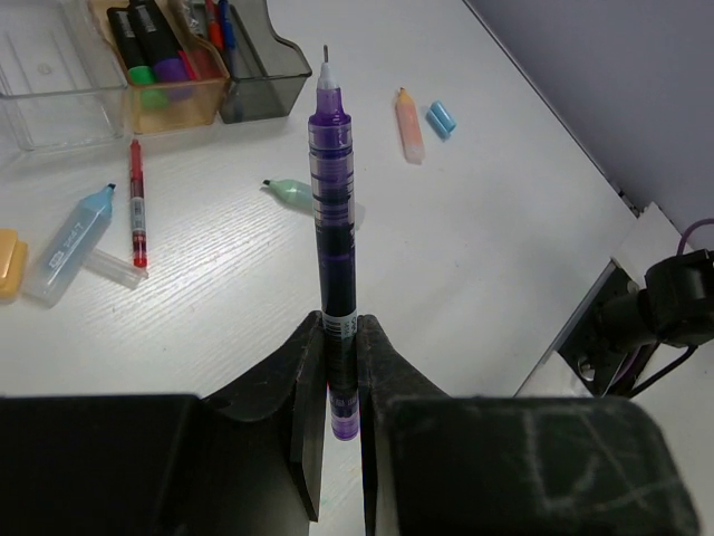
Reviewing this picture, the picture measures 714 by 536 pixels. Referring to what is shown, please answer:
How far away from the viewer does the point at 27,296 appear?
0.30 m

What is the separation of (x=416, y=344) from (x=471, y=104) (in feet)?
1.19

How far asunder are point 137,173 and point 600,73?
67.4 centimetres

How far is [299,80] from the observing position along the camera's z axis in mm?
404

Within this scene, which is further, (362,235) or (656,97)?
(656,97)

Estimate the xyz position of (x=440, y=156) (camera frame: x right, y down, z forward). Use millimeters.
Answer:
(97, -143, 533)

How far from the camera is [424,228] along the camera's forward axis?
1.576ft

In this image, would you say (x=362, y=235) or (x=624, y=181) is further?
(x=624, y=181)

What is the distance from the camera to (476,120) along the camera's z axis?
59.2 centimetres

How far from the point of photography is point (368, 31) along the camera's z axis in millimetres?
561

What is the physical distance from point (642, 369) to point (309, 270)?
1.499 ft

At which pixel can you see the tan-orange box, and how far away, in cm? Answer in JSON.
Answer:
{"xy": [166, 98], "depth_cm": 35.0}

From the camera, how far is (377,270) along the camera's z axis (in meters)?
0.43

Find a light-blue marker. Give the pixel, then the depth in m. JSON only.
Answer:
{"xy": [73, 240], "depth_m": 0.314}

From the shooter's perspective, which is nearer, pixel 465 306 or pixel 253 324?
pixel 253 324

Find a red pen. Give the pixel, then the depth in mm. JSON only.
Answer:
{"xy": [136, 212], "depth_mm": 345}

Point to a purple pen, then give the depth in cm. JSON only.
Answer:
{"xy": [333, 191], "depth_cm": 9.8}

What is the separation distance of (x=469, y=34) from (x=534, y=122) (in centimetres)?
16.9

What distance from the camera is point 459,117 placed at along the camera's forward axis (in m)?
0.58

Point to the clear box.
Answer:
[50, 73]

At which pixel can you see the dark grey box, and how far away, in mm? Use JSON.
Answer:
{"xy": [262, 80], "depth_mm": 382}

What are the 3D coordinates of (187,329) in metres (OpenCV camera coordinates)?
(-0.133, 0.043, 0.337)

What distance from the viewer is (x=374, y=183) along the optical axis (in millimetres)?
472
